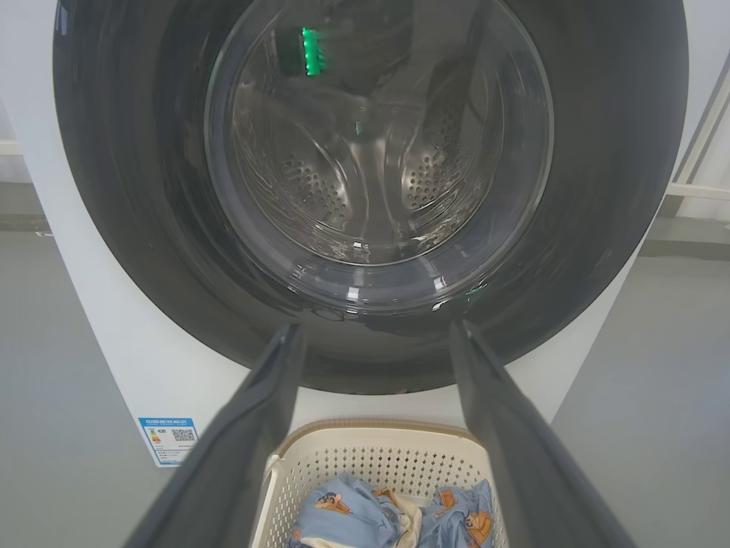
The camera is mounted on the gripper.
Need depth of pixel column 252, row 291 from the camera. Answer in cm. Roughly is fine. Roughly 37 centimetres.
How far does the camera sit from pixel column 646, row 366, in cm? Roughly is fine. Roughly 82 centimetres.
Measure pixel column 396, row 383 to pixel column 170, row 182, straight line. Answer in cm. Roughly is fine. Roughly 30 centimetres.
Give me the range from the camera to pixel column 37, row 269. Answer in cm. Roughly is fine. Roughly 97 centimetres.
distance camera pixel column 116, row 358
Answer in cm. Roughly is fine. Roughly 43 centimetres.
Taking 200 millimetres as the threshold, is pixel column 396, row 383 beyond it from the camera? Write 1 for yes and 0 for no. 1
